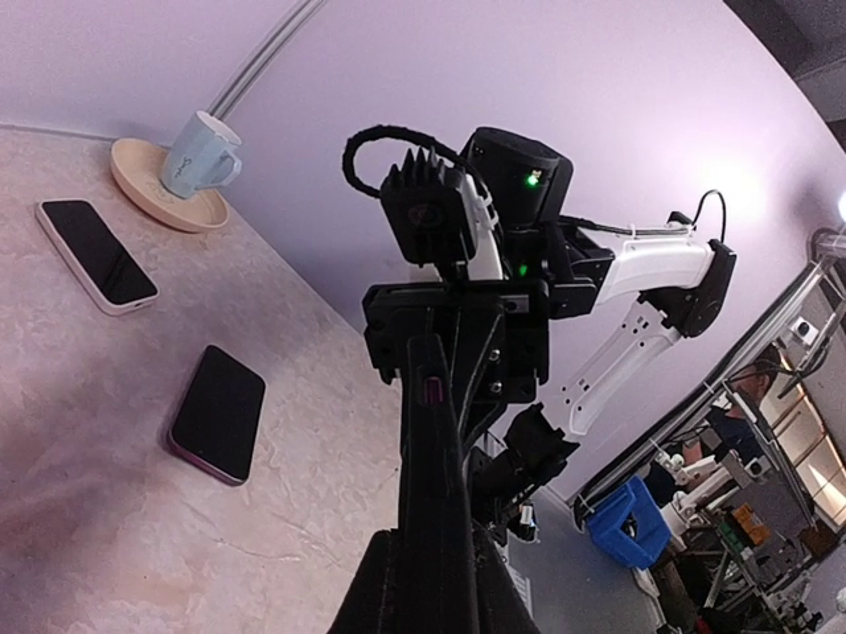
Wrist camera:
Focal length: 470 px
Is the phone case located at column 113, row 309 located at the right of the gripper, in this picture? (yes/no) no
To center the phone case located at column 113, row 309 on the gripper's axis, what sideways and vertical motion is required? 266mm left, then 55mm down
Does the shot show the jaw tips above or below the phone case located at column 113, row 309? below
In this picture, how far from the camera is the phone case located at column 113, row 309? 339mm
